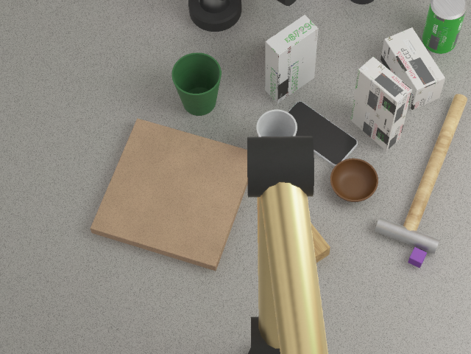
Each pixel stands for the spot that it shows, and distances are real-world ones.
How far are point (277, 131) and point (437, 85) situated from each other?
30.4 centimetres

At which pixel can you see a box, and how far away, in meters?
[413,66], 1.946 meters

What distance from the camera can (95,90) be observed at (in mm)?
2024

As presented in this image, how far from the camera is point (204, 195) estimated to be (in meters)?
1.90

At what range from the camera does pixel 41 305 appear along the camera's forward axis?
183.6 cm

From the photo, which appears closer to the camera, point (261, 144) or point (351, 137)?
point (261, 144)

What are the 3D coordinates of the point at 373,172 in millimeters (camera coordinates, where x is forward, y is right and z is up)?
(1908, 246, 9)

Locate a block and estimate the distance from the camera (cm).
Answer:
(417, 257), 183.5 cm

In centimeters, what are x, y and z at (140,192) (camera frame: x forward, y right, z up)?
(190.4, -17.0, -2.7)

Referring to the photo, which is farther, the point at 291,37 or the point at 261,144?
the point at 291,37

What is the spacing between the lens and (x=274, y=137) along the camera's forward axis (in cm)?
135.3

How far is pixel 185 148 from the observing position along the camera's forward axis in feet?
6.37

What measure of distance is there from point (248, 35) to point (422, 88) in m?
0.36

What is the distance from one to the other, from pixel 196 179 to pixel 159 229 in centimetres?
11.6

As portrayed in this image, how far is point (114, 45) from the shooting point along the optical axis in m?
2.07

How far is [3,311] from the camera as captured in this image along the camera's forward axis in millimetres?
1833

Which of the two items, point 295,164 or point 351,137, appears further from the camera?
point 351,137

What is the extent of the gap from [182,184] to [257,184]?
1.940 feet

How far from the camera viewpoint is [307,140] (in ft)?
4.40
